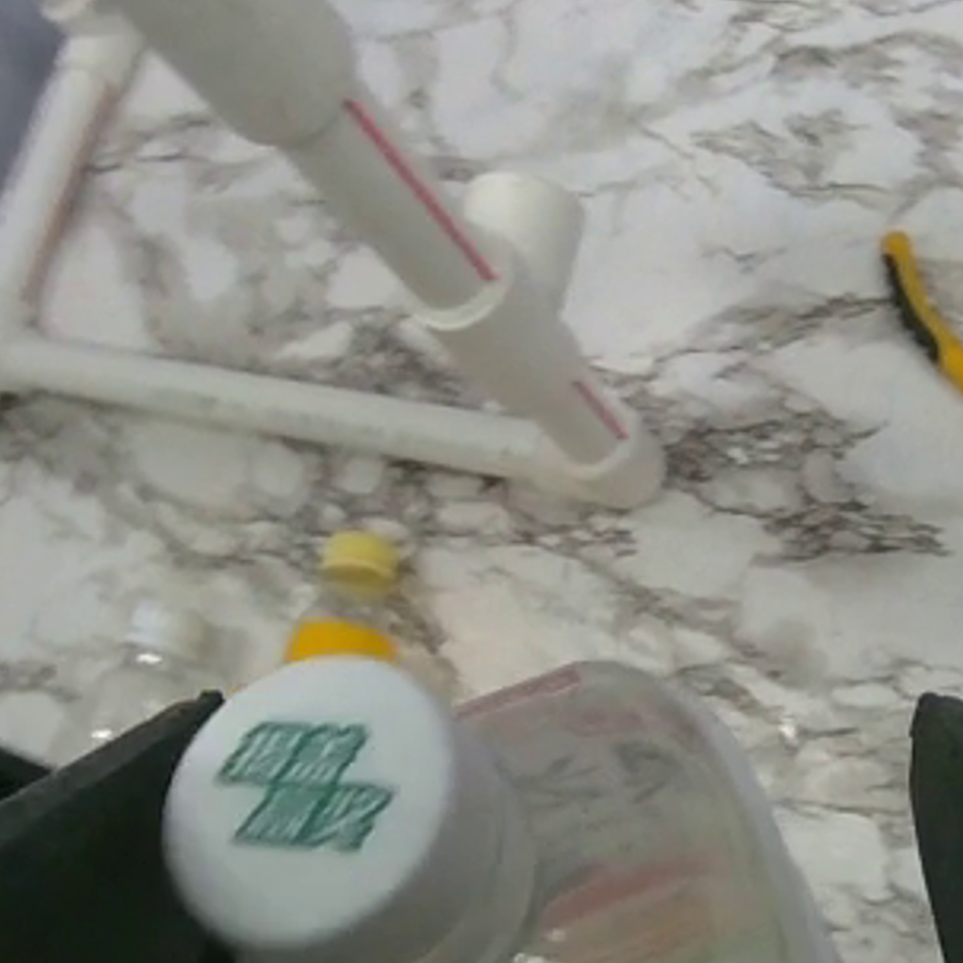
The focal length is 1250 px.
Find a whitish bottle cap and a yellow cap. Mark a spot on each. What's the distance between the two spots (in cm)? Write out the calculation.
Whitish bottle cap: at (338, 815), depth: about 11.2 cm
Yellow cap: at (354, 557), depth: about 51.0 cm
Offset in the image plane: about 8.5 cm
Depth offset = 51.0 - 11.2 = 39.8 cm
Total distance = sqrt(offset in the image plane^2 + depth offset^2) = sqrt(8.5^2 + 39.8^2) = 40.7 cm
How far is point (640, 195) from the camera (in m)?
0.55
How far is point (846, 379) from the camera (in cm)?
49.3
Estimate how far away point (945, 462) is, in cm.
47.1
